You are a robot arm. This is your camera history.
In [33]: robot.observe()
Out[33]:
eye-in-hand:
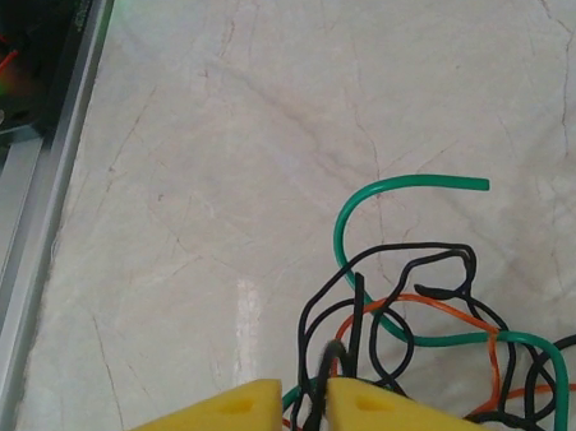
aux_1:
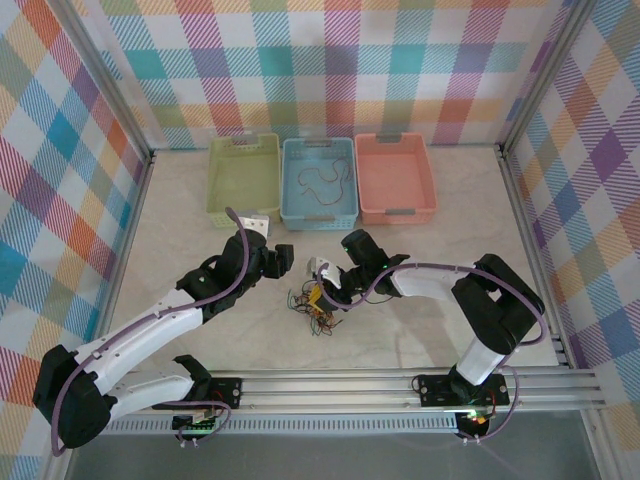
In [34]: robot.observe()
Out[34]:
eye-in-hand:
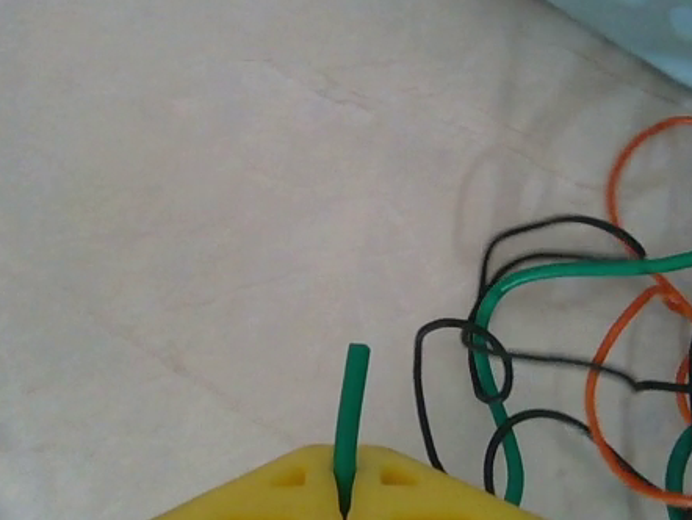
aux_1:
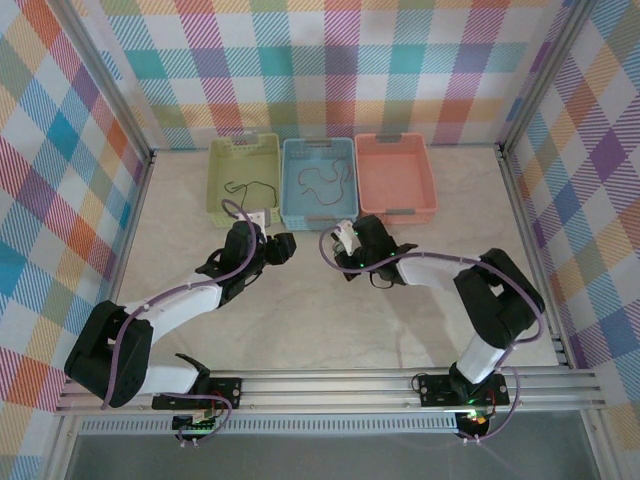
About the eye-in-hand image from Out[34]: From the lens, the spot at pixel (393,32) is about 16.7 centimeters away.
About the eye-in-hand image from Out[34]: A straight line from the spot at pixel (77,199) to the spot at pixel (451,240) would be 10.0 centimeters long.
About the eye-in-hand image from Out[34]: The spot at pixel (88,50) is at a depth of 17.8 centimeters.
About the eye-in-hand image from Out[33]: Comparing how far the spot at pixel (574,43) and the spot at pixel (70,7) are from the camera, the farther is the spot at pixel (70,7).
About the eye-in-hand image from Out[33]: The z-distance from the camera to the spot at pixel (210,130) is 23.6 centimeters.
